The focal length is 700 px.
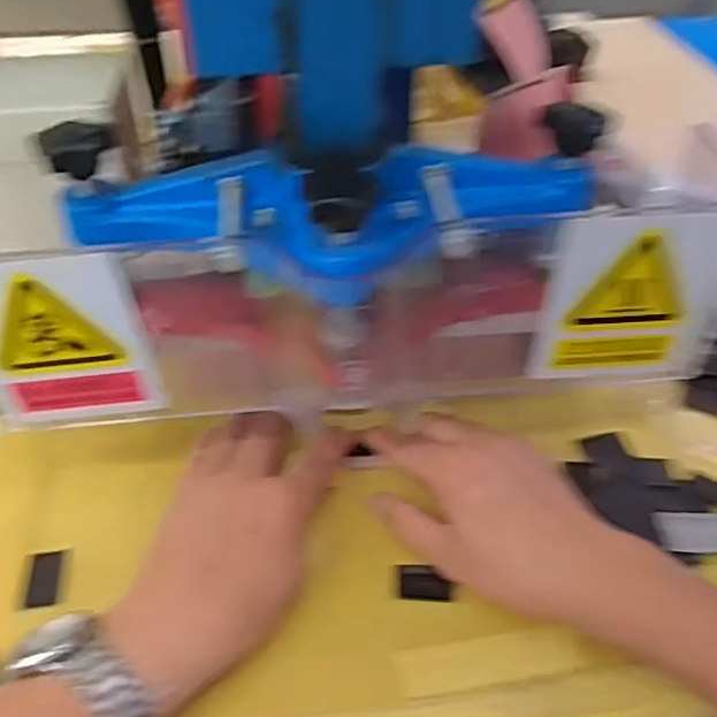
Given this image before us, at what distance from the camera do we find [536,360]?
0.361 m

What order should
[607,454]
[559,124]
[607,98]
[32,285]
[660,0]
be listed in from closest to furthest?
[32,285], [559,124], [607,454], [607,98], [660,0]

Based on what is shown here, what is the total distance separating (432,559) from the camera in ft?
1.260

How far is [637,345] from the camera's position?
36.4 centimetres

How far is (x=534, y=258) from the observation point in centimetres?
33.1

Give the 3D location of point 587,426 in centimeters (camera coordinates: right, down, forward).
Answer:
(15.7, 4.7, 47.8)

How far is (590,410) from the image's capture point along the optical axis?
488 mm

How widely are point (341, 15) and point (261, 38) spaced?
3.3 centimetres

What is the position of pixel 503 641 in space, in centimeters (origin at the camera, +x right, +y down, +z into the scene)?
(7.6, 14.8, 36.5)

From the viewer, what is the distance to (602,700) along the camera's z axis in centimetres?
34.5

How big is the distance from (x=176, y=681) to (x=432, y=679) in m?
0.132

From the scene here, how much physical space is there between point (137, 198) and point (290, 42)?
11.1 cm

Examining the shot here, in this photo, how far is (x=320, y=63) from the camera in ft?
0.957

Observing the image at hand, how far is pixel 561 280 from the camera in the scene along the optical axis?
33.2 cm

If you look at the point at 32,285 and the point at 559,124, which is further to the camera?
the point at 559,124

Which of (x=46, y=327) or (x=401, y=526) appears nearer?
(x=46, y=327)

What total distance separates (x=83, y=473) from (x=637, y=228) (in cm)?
36.6

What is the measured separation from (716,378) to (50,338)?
1.465ft

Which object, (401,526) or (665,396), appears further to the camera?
(665,396)

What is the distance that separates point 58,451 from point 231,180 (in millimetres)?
247

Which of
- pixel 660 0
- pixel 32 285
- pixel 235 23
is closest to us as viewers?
pixel 235 23

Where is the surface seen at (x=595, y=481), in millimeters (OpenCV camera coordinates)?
(152, 79, 446)

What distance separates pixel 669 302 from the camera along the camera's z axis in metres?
0.348
